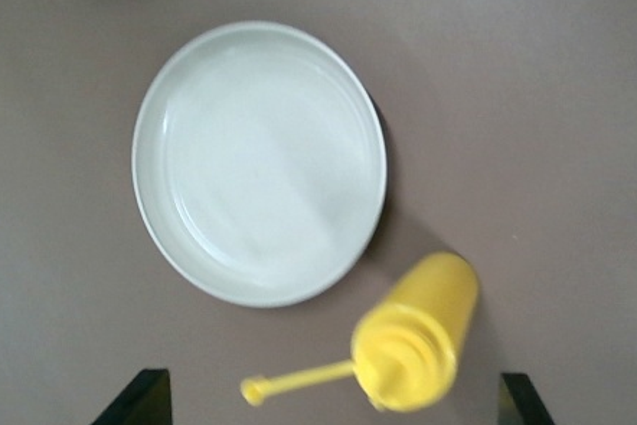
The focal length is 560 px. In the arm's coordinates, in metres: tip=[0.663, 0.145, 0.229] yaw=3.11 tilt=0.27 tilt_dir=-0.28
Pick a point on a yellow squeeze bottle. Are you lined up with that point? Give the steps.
Yellow squeeze bottle: at (407, 342)
Spot straight below the gripper: (415, 290)
Offset right in the image ~ 0.003 m
Offset up in the image ~ -0.014 m
Image right, in the arm's axes = (cos(yaw), sin(yaw)) = (cos(3.11), sin(3.11)) = (-1.000, 0.032)
Image up, in the arm's axes = (-sin(yaw), cos(yaw)) = (-0.032, -1.000)
Move = offset right * image right + offset up * image up = 0.003 * (-1.000, 0.032) + (-0.014) * (-0.032, -1.000) = (-0.003, 0.014) m
Goal = tip + move = (0.663, 0.145) + (-0.003, 0.014) = (0.660, 0.159) m
Distance to move = sqrt((-0.003)**2 + 0.014**2) = 0.014 m
Lined up (within 0.02 m)? 0.014 < 0.02, so yes
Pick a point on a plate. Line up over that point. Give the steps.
Plate: at (260, 150)
Spot straight below the gripper: (415, 290)
Offset right in the image ~ -0.136 m
Offset up in the image ~ 0.072 m
Image right, in the arm's axes = (cos(yaw), sin(yaw)) = (cos(3.11), sin(3.11)) = (-1.000, 0.032)
Image up, in the arm's axes = (-sin(yaw), cos(yaw)) = (-0.032, -1.000)
Move = offset right * image right + offset up * image up = -0.136 * (-1.000, 0.032) + 0.072 * (-0.032, -1.000) = (0.134, -0.076) m
Goal = tip + move = (0.663, 0.145) + (0.134, -0.076) = (0.797, 0.069) m
Distance to move = sqrt(0.134**2 + (-0.076)**2) = 0.154 m
Lined up before moving (within 0.02 m)? 0.154 >= 0.02, so no
